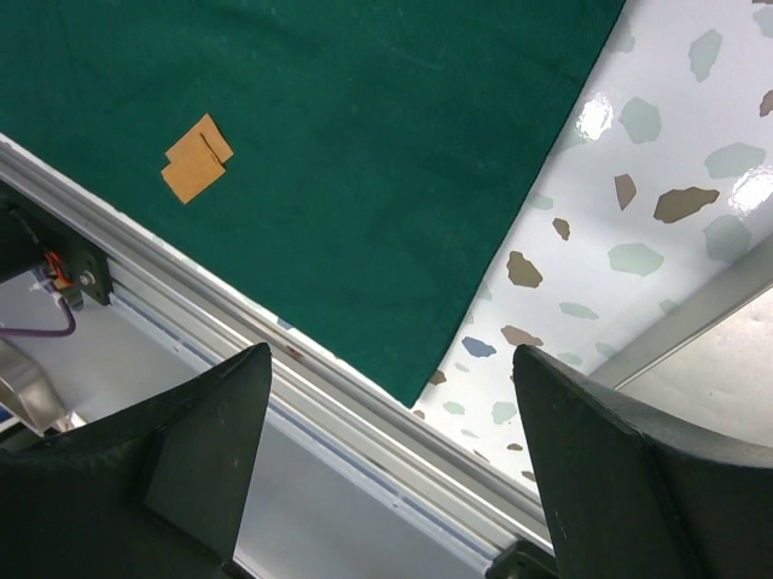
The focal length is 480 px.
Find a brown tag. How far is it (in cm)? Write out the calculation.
Position in the image: (195, 168)
Edges: (174, 148), (206, 186)
Span in the image = sqrt((206 - 174)^2 + (186 - 148)^2) = 50 px
True span: about 2.9 cm
Depth = focal length * true span / span in the image = 480 * 2.9 / 50 = 27.8 cm
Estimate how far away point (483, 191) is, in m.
0.20
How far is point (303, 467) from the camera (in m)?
0.44
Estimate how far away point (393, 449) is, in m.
0.35
